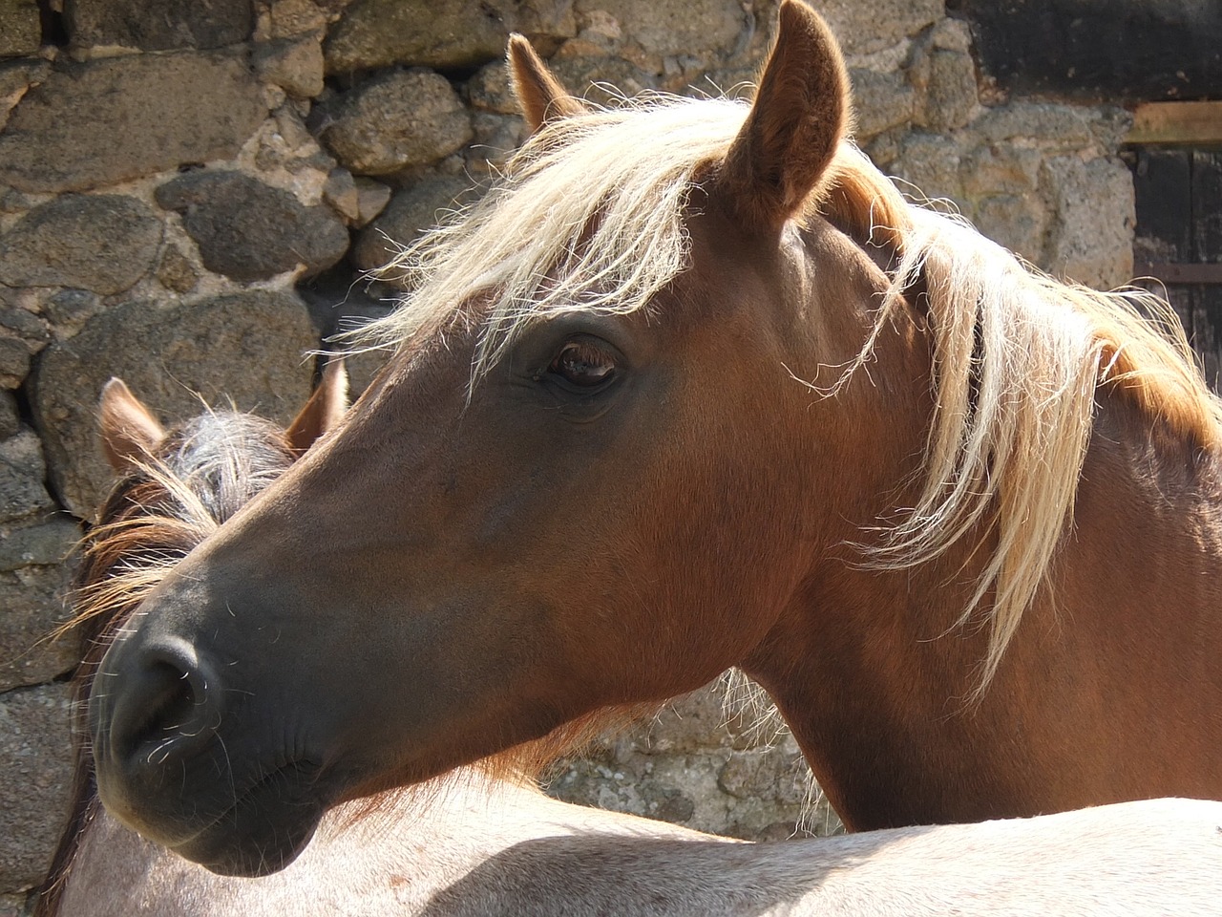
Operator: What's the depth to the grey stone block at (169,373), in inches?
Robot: Looking through the camera, the grey stone block at (169,373) is about 67.1 in away.
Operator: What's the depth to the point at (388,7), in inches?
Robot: Looking through the camera, the point at (388,7) is about 70.7 in away.
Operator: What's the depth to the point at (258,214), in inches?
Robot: Looking through the camera, the point at (258,214) is about 69.1 in away.
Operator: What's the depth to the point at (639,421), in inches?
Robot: Looking through the camera, the point at (639,421) is about 40.1 in away.
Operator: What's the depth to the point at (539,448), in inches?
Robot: Looking through the camera, the point at (539,448) is about 39.8 in away.
